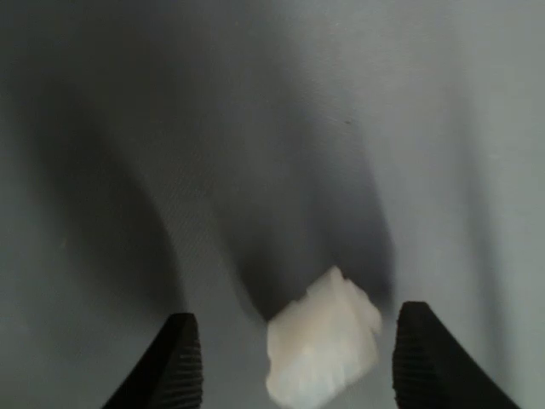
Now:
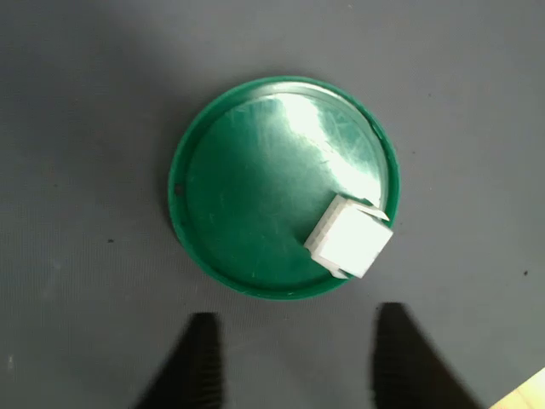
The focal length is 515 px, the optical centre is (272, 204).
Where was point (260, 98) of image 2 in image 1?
out of view
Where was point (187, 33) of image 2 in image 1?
out of view
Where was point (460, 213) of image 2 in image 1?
out of view
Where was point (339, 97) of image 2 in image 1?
out of view
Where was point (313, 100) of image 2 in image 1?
out of view
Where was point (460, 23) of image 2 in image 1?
out of view
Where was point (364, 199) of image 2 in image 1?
out of view
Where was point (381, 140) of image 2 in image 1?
out of view
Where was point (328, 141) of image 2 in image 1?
out of view
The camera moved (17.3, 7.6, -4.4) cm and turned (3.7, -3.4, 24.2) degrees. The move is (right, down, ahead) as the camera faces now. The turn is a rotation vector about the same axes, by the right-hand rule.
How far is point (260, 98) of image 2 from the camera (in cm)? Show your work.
In image 1: out of view, so can't triangulate
Depth ≈ 19.0 cm
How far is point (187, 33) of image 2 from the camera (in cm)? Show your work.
In image 1: out of view, so can't triangulate
Depth ≈ 18.6 cm
